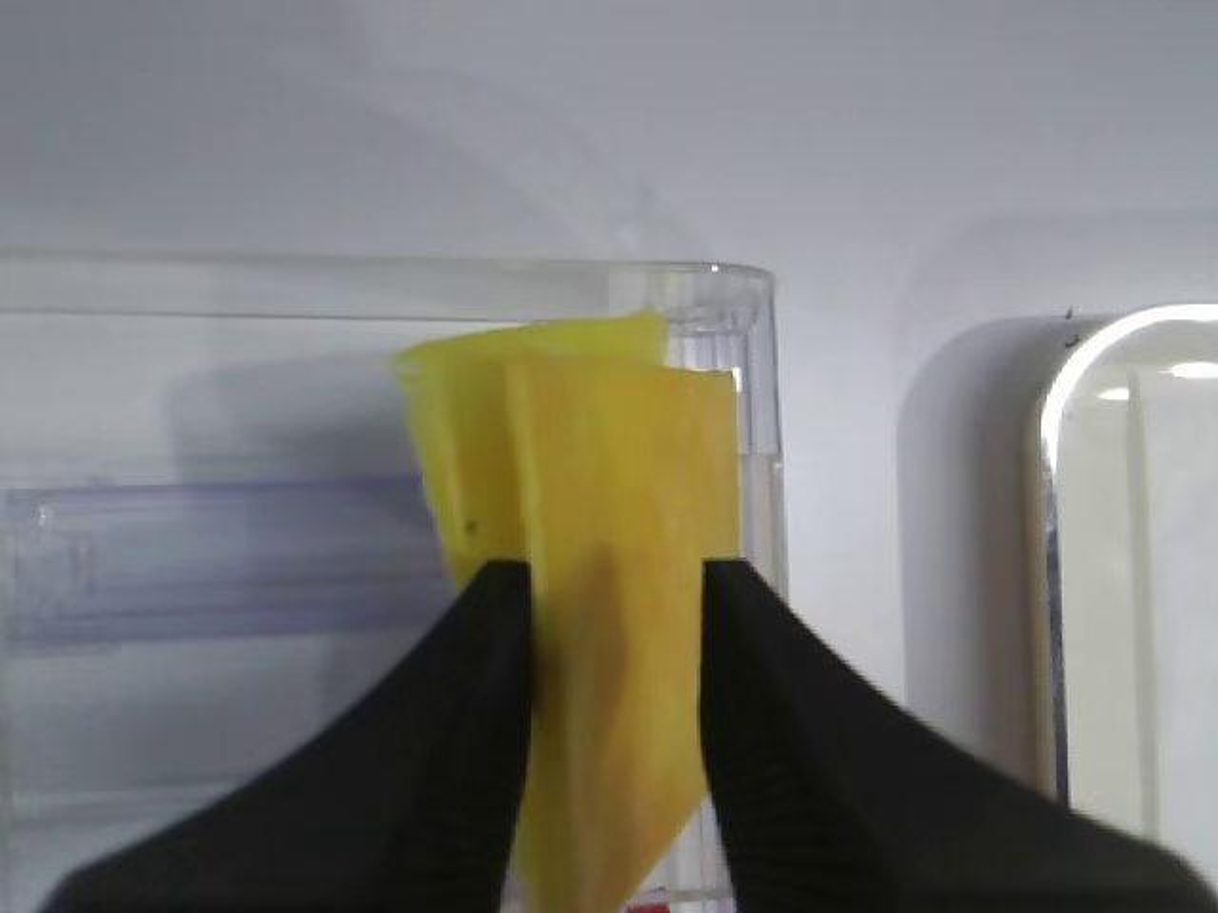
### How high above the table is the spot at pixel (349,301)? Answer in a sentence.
Its height is 0.0 centimeters.

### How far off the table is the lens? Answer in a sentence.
The camera is at 21.1 centimeters.

